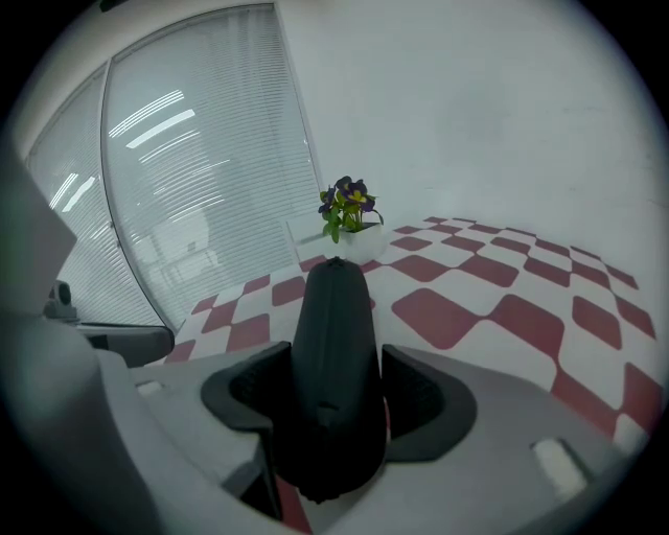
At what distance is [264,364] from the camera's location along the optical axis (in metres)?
0.076

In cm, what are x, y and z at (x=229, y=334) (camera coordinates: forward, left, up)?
(19.3, 15.4, -9.6)

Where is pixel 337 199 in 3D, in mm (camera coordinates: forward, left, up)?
(239, -2, 110)

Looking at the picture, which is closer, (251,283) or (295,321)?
(295,321)

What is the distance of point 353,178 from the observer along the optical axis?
2.483 ft

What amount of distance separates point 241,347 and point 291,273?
0.192 meters

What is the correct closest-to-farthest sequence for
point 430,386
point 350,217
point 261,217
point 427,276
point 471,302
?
point 430,386 → point 471,302 → point 427,276 → point 350,217 → point 261,217

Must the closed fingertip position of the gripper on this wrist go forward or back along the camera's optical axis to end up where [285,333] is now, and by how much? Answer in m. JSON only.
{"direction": "forward", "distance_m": 0.071}

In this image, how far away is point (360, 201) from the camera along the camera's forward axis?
0.781 feet

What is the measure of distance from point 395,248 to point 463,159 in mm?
369

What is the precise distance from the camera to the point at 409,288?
0.657 ft

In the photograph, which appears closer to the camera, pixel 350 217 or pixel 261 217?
pixel 350 217

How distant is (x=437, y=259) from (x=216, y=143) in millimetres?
909

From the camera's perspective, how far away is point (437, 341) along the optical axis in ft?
0.403

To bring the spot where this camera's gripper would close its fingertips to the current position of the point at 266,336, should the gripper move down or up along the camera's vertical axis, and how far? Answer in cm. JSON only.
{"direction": "down", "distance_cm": 3.3}

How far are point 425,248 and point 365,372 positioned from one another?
290 millimetres

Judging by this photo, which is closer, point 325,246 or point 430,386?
point 430,386

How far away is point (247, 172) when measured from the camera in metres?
0.588

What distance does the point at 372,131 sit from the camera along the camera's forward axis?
573 mm

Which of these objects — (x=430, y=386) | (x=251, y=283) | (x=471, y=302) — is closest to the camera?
(x=430, y=386)

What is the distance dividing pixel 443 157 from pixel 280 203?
67.9 cm

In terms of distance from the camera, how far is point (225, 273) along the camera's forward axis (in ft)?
2.239

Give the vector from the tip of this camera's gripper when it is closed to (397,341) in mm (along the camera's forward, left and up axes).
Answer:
(30, -65, -16)

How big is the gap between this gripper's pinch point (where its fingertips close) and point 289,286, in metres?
0.195

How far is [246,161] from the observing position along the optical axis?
22.37 inches

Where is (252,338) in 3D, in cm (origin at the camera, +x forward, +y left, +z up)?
(18.1, 10.8, -9.0)

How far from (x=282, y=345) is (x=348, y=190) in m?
0.237
